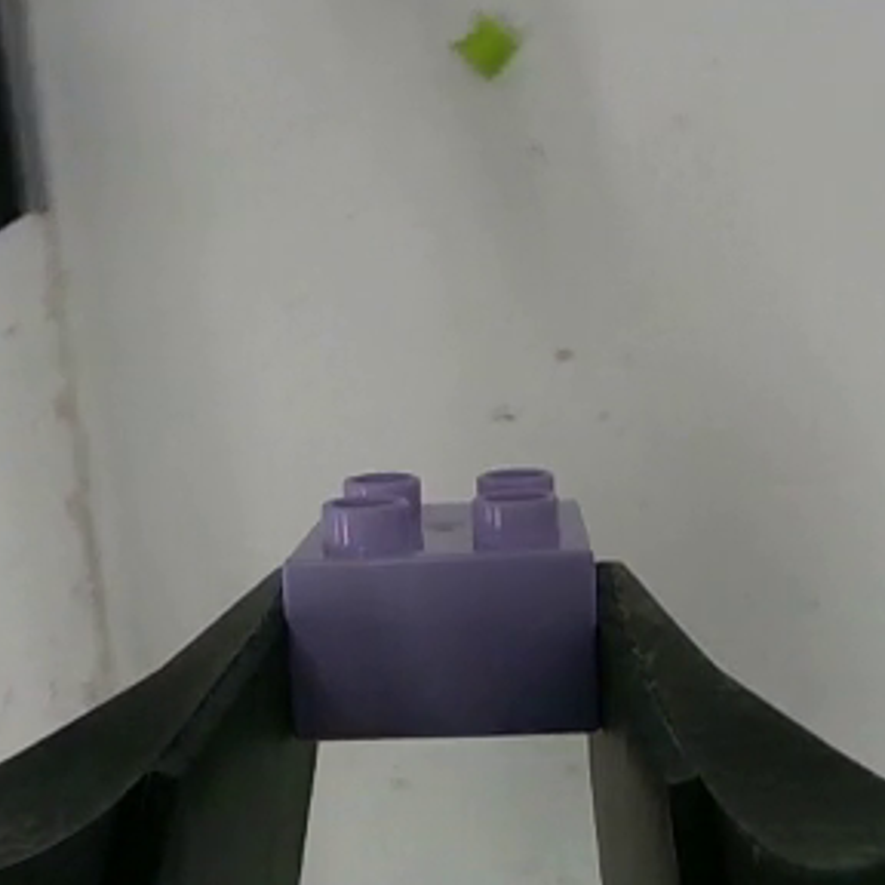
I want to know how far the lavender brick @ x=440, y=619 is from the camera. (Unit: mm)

123 millimeters from the camera.

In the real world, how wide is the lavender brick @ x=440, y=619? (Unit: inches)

My estimate is 1.3 inches.

